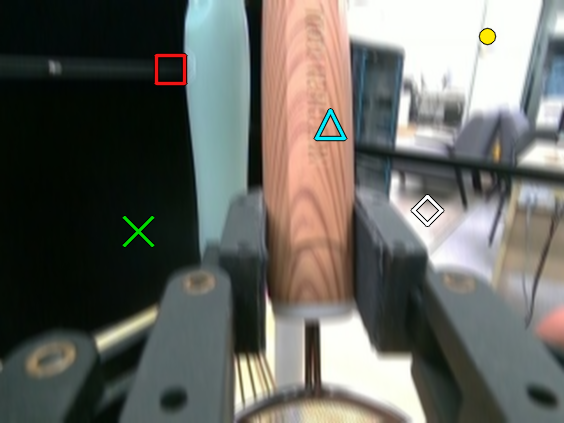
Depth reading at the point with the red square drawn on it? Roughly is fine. 1.2 meters
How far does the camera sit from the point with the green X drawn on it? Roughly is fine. 1.3 meters
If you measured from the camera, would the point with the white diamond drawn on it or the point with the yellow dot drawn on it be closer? The point with the white diamond drawn on it
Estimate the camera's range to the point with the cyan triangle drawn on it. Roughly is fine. 0.1 meters
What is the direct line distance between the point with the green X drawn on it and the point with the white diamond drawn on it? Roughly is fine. 2.3 meters
